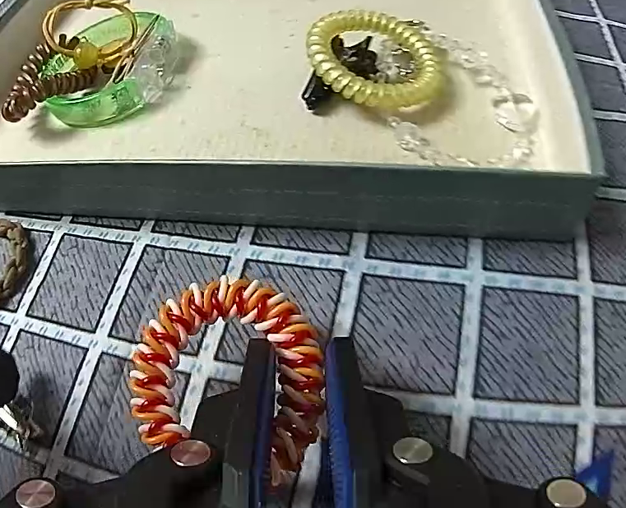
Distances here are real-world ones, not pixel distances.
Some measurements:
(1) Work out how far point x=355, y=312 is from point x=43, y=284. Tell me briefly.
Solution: 0.117 m or so.
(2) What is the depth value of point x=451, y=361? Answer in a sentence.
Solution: It's roughly 0.145 m from the lens.
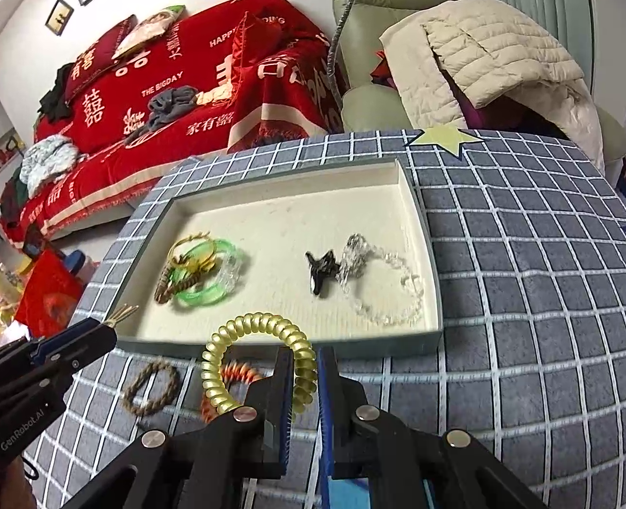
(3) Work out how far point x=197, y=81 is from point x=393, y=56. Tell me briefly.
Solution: 1.133 m or so.
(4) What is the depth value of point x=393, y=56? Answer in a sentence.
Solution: It's roughly 0.653 m from the lens.
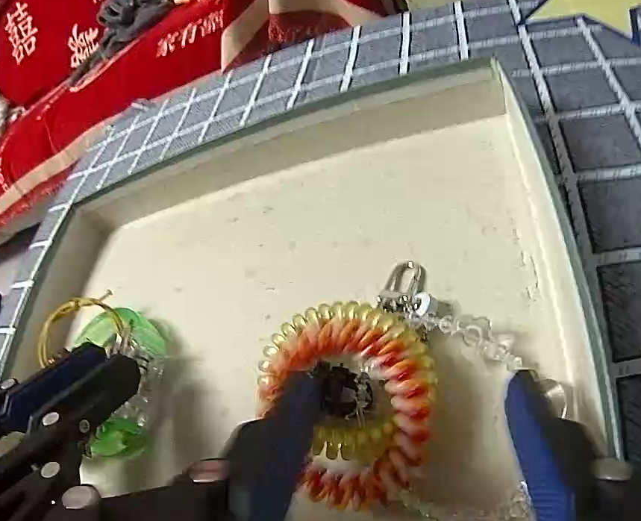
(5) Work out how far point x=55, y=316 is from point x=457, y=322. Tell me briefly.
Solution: 0.203 m or so.
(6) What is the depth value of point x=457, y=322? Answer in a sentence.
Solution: It's roughly 0.150 m from the lens.
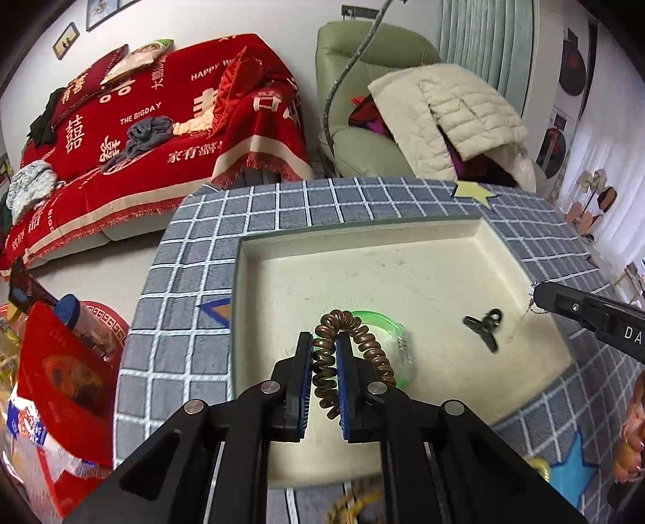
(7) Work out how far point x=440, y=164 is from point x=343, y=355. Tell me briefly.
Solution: 0.609 m or so.
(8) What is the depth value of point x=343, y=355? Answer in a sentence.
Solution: It's roughly 0.097 m from the lens.
